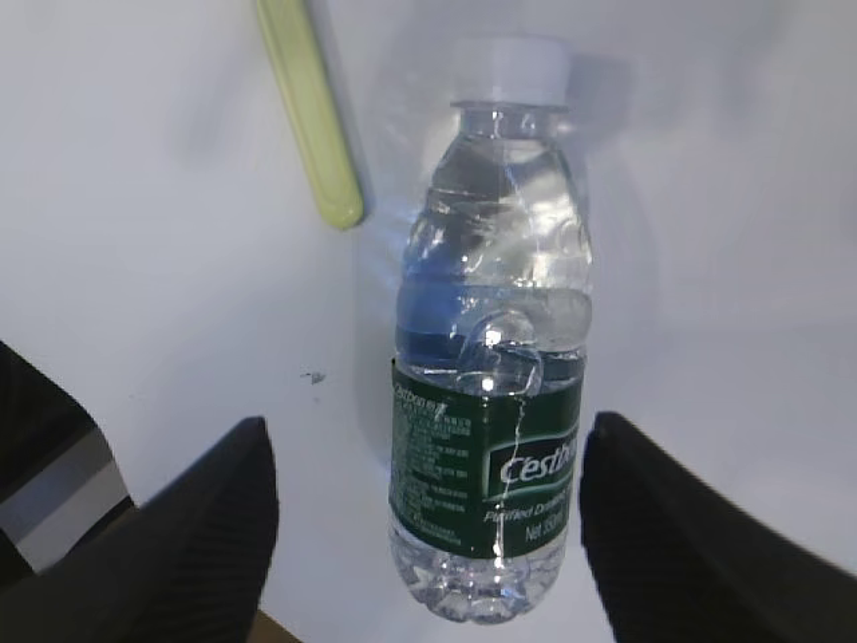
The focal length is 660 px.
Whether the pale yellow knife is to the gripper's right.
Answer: nope
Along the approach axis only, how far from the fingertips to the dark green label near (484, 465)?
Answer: 5.2 cm
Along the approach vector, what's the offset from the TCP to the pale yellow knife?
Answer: 11.4 cm
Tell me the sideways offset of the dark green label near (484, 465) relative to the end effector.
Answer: right by 1.8 cm
